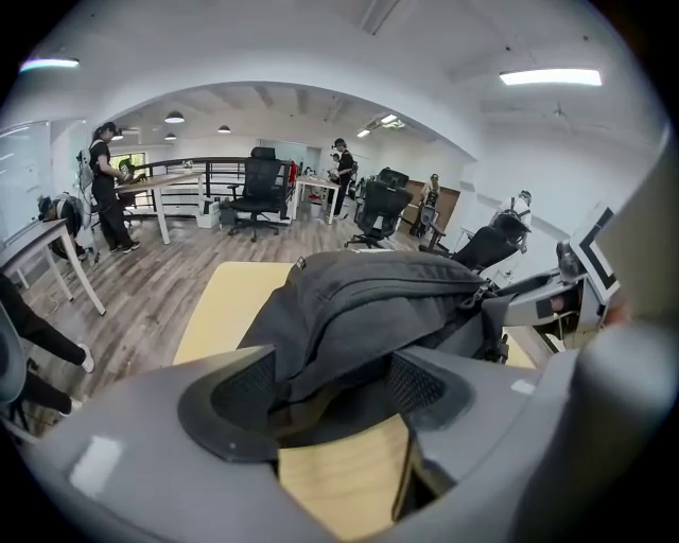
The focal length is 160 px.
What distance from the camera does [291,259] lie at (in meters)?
1.72

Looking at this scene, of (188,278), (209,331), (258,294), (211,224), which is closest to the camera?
(209,331)

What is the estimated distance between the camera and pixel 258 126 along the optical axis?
12.467 feet

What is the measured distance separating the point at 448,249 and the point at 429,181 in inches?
64.33

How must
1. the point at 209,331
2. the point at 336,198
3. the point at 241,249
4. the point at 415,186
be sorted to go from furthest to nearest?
the point at 415,186, the point at 336,198, the point at 241,249, the point at 209,331

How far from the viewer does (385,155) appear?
487.2 cm

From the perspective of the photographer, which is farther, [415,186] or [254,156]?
[415,186]

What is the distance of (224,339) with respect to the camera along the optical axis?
0.581 ft

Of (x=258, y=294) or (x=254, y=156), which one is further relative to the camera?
(x=254, y=156)

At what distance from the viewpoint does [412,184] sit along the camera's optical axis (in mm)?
4398

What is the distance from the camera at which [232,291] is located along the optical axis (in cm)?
24.5

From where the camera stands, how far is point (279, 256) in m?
1.72

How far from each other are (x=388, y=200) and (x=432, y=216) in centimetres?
244.1

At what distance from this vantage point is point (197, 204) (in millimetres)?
2133

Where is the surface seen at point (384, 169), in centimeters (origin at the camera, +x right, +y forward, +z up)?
(50.4, 141.4, 99.5)

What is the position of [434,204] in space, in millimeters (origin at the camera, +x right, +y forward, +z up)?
(2304, 3181, 1475)

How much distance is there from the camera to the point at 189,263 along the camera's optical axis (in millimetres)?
1281

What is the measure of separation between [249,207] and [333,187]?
1552mm

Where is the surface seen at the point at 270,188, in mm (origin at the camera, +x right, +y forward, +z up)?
(-871, 1949, 1085)

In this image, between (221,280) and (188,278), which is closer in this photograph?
(221,280)

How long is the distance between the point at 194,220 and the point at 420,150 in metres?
6.04

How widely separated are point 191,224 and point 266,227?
1241 millimetres

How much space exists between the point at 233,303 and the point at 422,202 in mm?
3973
